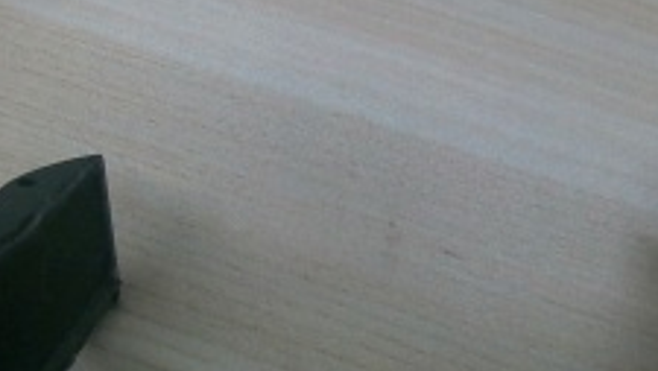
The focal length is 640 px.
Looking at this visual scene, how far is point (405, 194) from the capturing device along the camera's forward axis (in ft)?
0.348

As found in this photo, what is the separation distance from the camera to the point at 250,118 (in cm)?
11.2

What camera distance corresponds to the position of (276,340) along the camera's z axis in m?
0.097

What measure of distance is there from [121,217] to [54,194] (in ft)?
0.111

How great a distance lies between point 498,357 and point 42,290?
6.3cm

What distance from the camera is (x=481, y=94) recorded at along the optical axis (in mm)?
113

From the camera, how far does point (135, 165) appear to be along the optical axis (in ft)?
0.359

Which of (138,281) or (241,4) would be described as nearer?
(138,281)

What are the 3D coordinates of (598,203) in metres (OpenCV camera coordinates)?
(0.045, 0.003, 0.105)

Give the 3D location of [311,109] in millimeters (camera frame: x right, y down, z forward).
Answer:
(-3, -14, 113)

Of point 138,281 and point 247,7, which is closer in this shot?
point 138,281

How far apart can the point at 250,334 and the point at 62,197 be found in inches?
1.48

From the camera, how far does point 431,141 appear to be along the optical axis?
110mm

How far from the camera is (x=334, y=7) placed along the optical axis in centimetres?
12.2

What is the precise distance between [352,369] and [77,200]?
4.6 cm

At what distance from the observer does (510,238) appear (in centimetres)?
10.3

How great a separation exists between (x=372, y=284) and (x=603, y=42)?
2.54 inches

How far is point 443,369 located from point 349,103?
4.7cm

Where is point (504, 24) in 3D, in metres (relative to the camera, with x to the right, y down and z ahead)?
(0.034, -0.031, 0.119)

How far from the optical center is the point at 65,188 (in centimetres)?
7.4
